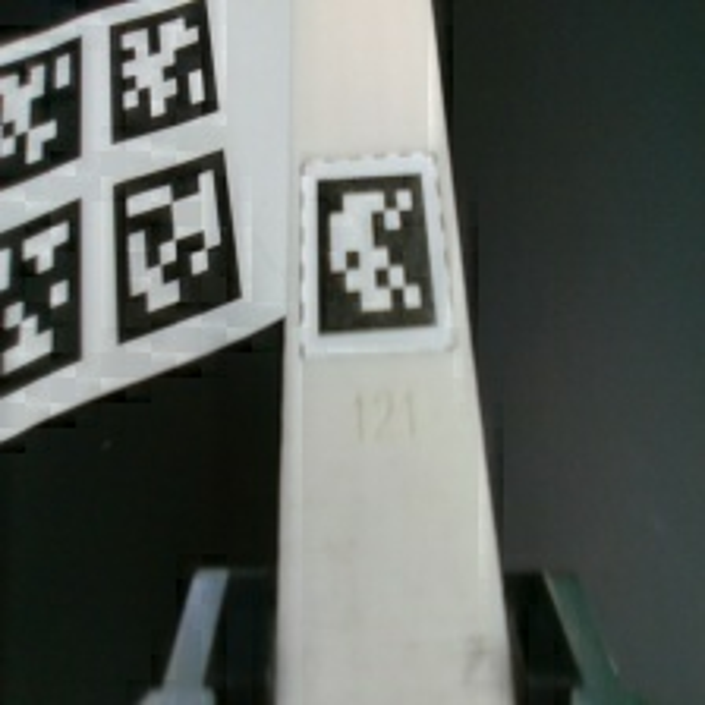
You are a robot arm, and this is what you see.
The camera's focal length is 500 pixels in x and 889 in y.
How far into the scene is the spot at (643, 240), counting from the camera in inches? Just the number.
8.1
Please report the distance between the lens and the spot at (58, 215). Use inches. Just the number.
8.4
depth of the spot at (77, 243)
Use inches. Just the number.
8.2
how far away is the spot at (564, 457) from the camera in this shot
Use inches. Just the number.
7.0
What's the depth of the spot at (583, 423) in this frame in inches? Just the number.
7.2
